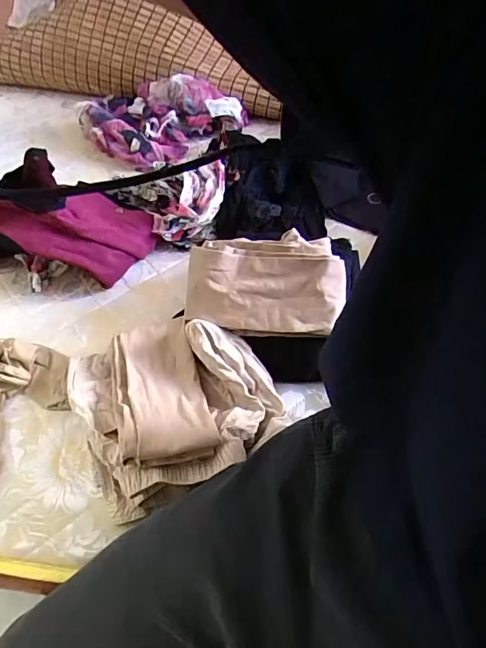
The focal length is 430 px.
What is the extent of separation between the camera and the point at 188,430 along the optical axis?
0.512m

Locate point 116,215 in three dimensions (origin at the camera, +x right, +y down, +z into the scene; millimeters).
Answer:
(-215, -184, 736)

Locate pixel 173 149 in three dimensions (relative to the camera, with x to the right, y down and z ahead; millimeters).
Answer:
(-151, -377, 934)

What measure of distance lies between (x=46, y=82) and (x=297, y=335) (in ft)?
3.189

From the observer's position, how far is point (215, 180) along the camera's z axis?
0.747m

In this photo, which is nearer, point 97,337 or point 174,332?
point 174,332

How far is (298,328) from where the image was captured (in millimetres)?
563

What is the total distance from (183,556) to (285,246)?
385 millimetres

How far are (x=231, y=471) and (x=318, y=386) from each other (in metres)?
0.195

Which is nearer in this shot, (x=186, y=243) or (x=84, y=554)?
(x=84, y=554)

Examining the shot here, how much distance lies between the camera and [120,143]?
89.6 centimetres

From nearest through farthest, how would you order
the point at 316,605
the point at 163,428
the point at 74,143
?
the point at 316,605
the point at 163,428
the point at 74,143

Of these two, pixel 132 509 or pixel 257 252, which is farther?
pixel 257 252

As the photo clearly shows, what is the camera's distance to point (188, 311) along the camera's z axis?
0.591m

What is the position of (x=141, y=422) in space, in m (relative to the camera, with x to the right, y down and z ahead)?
(-0.118, 0.114, 0.505)

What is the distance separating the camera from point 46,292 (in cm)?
73.0

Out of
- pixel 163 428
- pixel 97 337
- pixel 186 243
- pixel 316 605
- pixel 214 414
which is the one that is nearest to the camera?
pixel 316 605

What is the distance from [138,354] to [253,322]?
0.160 m

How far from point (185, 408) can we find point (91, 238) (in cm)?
32.3

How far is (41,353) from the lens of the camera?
0.643 m

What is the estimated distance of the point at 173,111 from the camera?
3.034 feet

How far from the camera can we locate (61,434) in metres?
0.596

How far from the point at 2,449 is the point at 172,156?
65.3 cm
